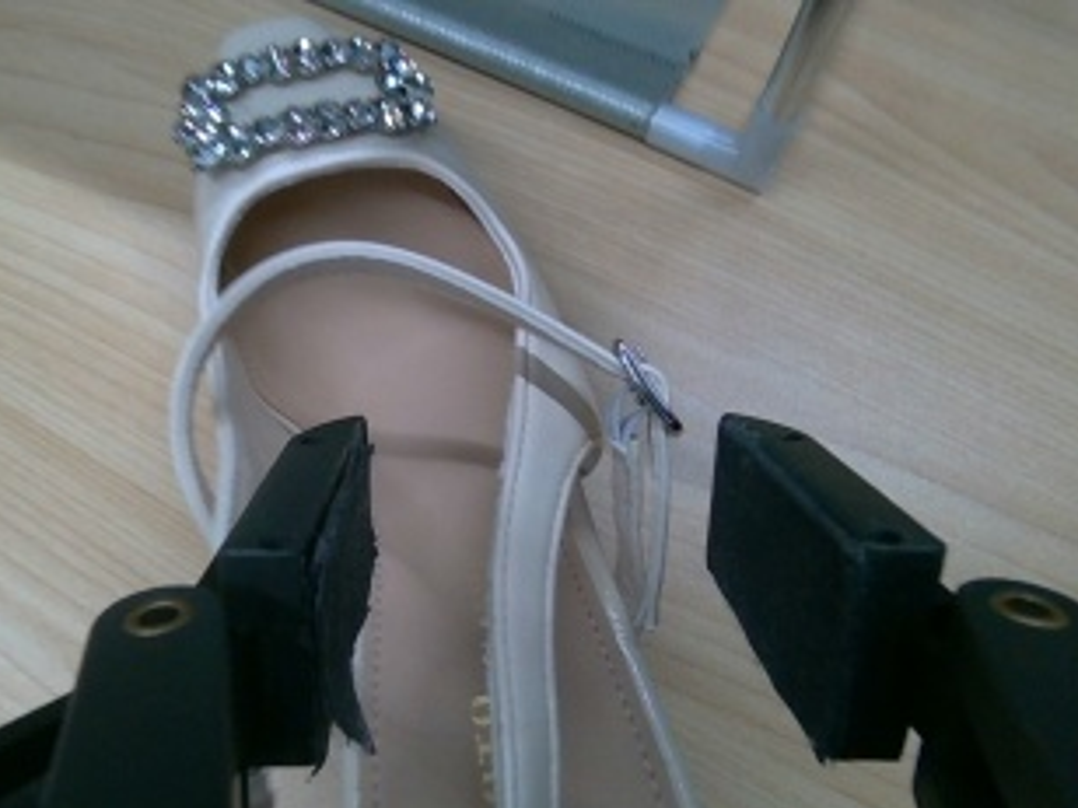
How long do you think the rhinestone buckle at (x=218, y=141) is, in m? 0.055 meters.
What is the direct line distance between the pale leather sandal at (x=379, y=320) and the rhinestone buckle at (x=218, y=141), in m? 0.053 meters.
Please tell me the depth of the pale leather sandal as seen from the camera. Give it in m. 0.187 meters.
